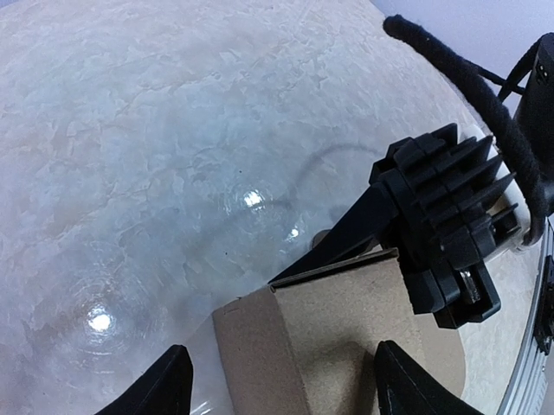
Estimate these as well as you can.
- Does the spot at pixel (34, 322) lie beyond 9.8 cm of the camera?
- Yes.
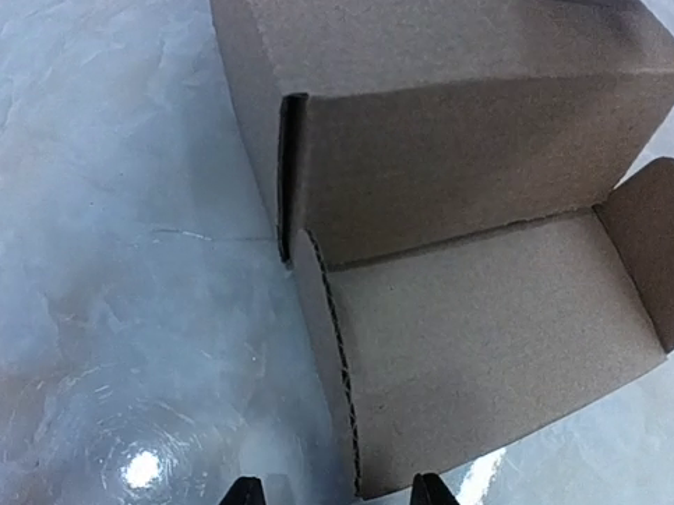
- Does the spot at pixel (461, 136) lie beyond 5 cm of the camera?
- Yes.
